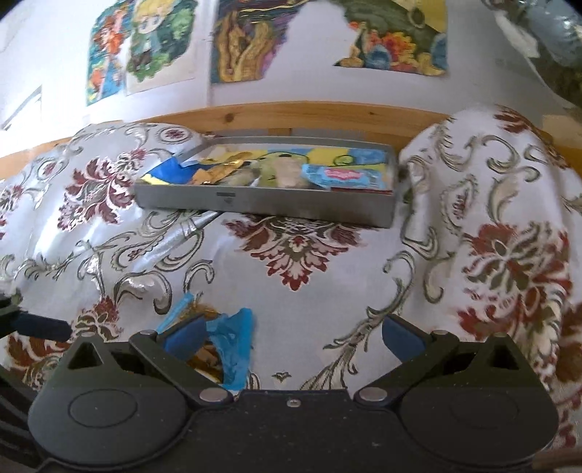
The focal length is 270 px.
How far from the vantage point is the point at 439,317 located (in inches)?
5.63

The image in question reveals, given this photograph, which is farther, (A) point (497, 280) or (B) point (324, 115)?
(B) point (324, 115)

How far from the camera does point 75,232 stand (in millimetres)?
293

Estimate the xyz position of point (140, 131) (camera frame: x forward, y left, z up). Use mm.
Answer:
(431, 300, 232)

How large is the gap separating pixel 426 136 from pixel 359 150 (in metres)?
0.14

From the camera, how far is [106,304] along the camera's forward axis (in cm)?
23.3

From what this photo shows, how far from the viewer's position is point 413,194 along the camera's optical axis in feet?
0.89

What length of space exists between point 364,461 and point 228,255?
0.24m

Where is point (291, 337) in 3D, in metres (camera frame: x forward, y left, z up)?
(0.199, 0.002, -0.066)

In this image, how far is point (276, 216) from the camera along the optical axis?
0.981ft

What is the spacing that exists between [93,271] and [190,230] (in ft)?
0.42

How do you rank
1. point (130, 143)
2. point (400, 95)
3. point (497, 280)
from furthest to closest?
1. point (400, 95)
2. point (130, 143)
3. point (497, 280)

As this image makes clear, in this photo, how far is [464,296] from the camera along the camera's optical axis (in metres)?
0.14

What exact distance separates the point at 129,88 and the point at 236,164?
0.60 m

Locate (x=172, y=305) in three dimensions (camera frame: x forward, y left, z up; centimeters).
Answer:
(22.9, 11.3, -5.1)

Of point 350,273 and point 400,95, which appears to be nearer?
point 350,273

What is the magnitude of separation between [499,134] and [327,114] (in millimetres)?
316

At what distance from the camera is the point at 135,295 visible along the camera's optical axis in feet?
0.74

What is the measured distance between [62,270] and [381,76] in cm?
64.6

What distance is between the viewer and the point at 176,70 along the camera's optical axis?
1.788 ft

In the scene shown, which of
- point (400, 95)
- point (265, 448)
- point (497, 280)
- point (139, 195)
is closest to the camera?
point (265, 448)

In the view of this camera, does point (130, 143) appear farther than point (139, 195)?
Yes

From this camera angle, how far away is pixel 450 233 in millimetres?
236
